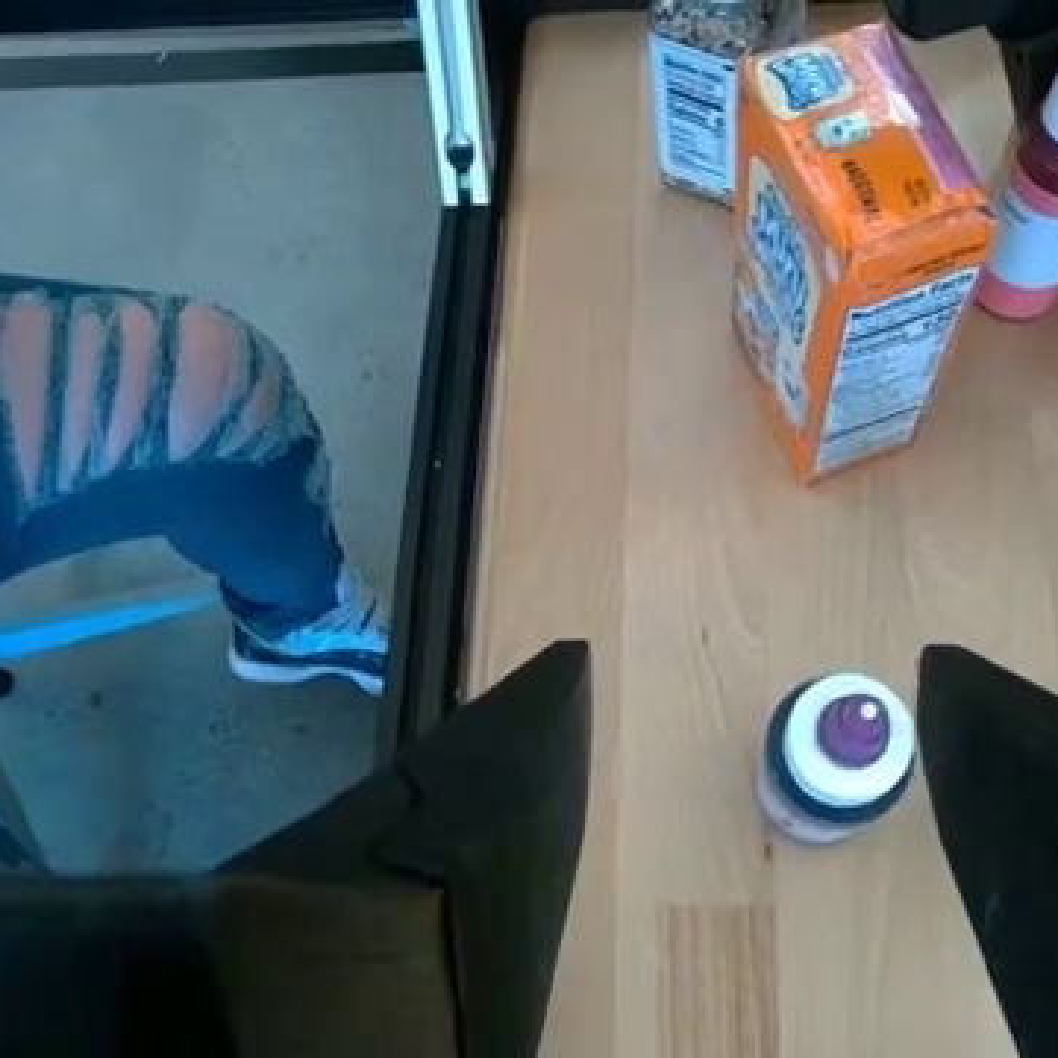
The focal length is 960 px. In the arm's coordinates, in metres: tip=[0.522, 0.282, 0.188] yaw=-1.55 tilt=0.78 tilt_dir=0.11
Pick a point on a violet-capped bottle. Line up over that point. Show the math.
Violet-capped bottle: at (841, 747)
Going straight down, the gripper lands at: (763, 846)
Error right in the picture ≈ 0.016 m
Error up in the picture ≈ 0.011 m
Picture right, in the arm's axes = (cos(yaw), sin(yaw)) = (cos(-1.55), sin(-1.55)) = (0.021, -1.000)
Picture up, in the arm's axes = (-sin(yaw), cos(yaw)) = (1.000, 0.021)
Move = error right × picture right + error up × picture up = 0.016 × (0.021, -1.000) + 0.011 × (1.000, 0.021) = (0.011, -0.016) m
Goal = tip + move = (0.522, 0.282) + (0.011, -0.016) = (0.533, 0.266) m
Length of the move = √(0.011² + (-0.016)²) = 0.019 m
Lined up before moving (within 0.02 m)? 0.019 < 0.02, so yes
